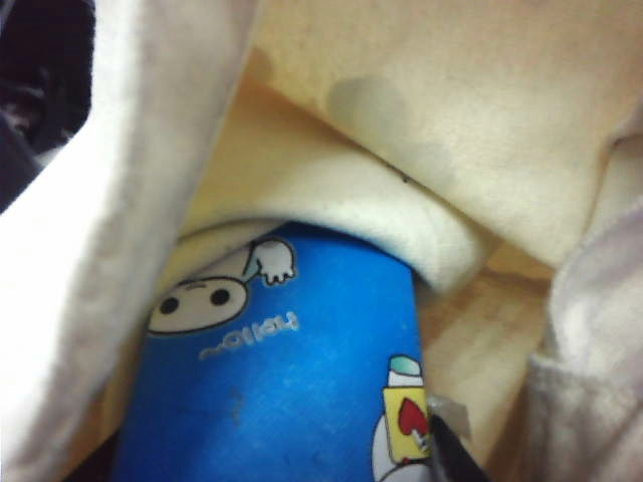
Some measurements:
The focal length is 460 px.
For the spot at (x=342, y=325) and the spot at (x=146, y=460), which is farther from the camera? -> The spot at (x=342, y=325) is the more distant one.
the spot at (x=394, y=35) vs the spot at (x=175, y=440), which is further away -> The spot at (x=394, y=35) sits farther back.
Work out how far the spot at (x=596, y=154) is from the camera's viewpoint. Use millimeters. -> That's 137 mm.
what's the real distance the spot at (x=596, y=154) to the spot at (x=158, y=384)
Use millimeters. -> They're about 134 mm apart.
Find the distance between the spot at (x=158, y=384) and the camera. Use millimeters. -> Approximately 90 mm.
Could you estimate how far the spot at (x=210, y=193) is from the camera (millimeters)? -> Estimated at 107 mm.
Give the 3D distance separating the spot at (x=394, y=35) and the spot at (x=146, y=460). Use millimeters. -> My estimate is 113 mm.
